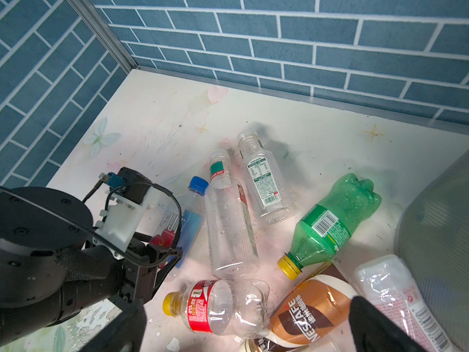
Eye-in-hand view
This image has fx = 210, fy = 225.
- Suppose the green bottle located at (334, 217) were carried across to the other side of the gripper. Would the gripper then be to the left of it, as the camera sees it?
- no
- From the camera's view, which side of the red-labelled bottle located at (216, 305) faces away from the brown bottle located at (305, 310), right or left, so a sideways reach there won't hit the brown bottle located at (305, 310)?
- left
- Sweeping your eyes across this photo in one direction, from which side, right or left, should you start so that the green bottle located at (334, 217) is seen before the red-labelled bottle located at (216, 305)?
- right
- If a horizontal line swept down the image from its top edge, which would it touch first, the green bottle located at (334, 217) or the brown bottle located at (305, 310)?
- the green bottle
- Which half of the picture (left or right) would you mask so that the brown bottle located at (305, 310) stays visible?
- left
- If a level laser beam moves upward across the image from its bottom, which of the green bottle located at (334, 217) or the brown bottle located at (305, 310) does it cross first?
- the brown bottle
